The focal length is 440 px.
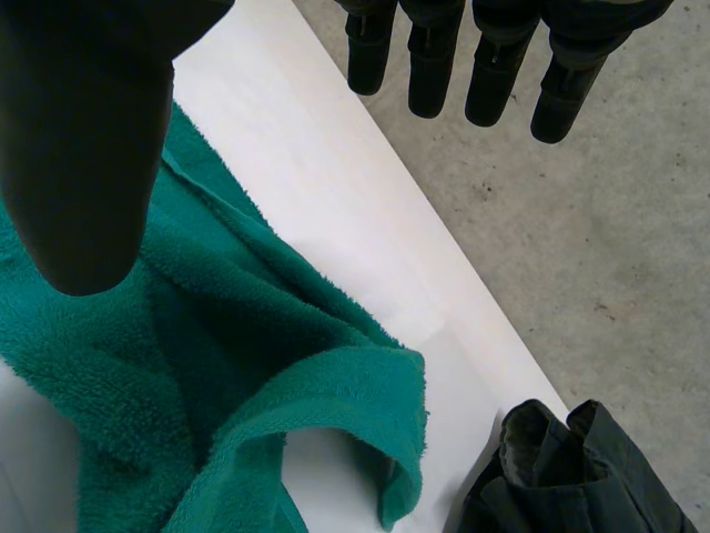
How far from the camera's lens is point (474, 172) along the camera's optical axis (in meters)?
0.633

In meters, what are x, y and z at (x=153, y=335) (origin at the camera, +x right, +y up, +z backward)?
(-0.090, -0.033, -0.198)

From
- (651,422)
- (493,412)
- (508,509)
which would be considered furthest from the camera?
(651,422)

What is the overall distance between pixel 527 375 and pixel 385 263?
253mm

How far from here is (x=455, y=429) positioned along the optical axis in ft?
1.158

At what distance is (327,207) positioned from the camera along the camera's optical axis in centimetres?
41.1

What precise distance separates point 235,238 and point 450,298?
298mm

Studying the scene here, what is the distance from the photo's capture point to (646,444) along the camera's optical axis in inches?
22.74

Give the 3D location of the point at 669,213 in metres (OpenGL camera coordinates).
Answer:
(0.381, 0.059, -0.518)

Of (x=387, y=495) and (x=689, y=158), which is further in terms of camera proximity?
(x=689, y=158)

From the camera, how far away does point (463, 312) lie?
49.6 cm

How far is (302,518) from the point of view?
219 mm

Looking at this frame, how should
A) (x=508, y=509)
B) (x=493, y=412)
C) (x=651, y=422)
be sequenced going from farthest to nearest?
1. (x=651, y=422)
2. (x=493, y=412)
3. (x=508, y=509)

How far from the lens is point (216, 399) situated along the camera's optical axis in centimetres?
20.1

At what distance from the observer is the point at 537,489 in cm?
23.8

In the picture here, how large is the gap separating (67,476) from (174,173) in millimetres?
170

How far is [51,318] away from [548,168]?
57.8 centimetres

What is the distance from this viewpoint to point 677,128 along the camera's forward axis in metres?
0.496

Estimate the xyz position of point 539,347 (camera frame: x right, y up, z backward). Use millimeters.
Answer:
(270, -121, -624)

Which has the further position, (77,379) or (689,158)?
(689,158)

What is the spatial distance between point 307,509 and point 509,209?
50.7 cm

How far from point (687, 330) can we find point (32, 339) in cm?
64.9
